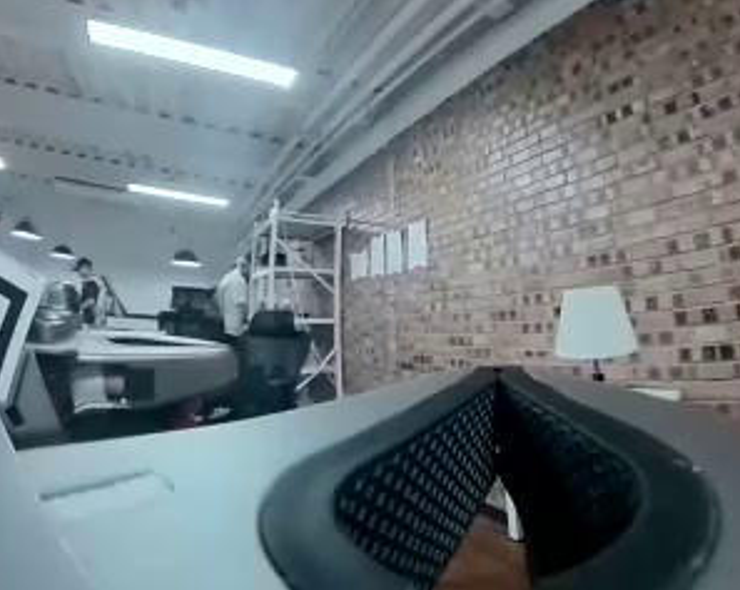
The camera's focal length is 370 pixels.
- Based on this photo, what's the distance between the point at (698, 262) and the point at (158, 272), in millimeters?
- approximately 6057 mm
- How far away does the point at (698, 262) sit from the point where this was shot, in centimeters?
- approximately 87.9 cm
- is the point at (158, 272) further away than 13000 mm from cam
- no
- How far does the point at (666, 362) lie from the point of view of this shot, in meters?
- approximately 1.009 m
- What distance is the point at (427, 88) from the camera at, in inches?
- approximately 91.1 in
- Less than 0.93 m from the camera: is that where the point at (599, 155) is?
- no
